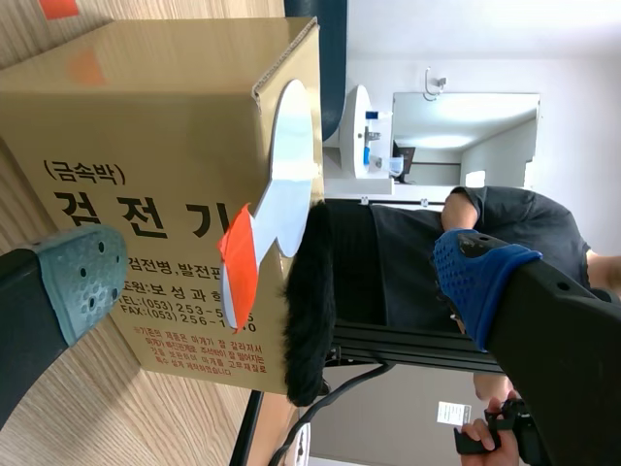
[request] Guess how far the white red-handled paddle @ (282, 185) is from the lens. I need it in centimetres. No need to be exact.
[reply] roughly 14 centimetres
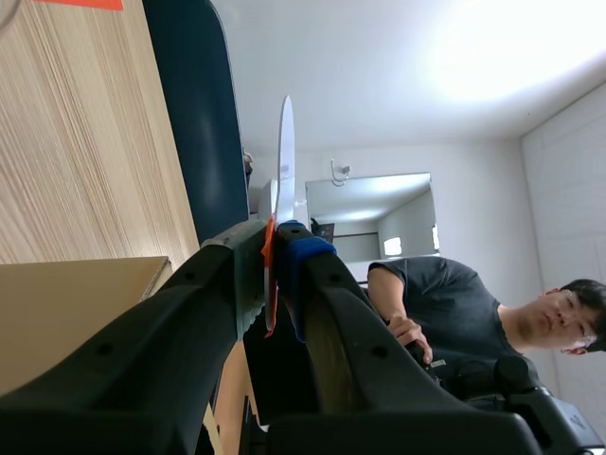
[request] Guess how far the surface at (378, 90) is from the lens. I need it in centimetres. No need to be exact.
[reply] roughly 210 centimetres
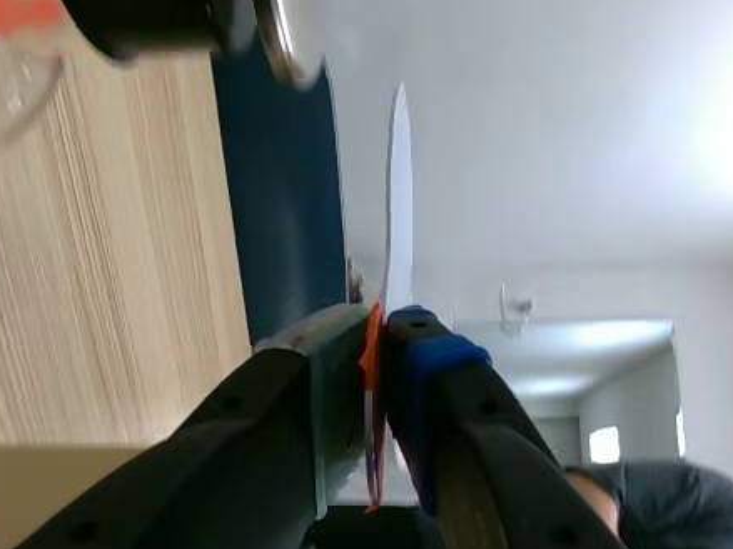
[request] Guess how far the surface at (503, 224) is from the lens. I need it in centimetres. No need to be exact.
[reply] roughly 253 centimetres
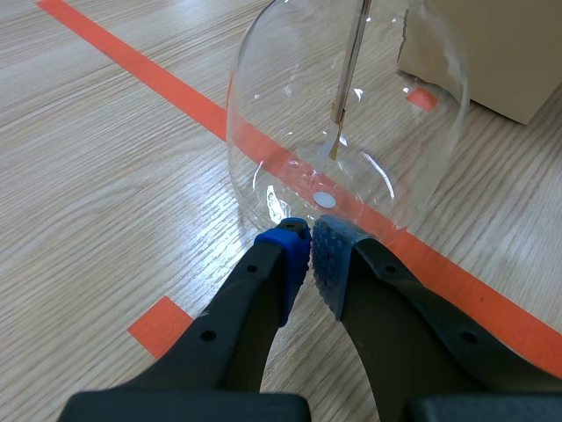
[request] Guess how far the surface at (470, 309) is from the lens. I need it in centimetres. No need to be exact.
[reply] roughly 15 centimetres
